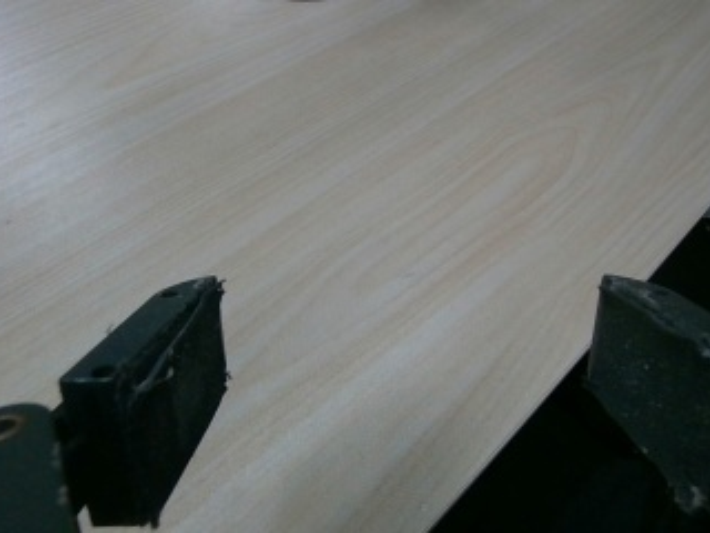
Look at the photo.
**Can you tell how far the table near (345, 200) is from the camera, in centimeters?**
Roughly 18.8 cm.

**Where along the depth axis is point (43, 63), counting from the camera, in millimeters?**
Roughly 255 mm.

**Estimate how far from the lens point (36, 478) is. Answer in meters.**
Roughly 0.054 m.

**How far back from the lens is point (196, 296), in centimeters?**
Roughly 8.9 cm.

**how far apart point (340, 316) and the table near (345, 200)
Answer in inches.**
Roughly 2.0 in.

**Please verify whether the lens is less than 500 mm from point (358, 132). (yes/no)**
Yes.

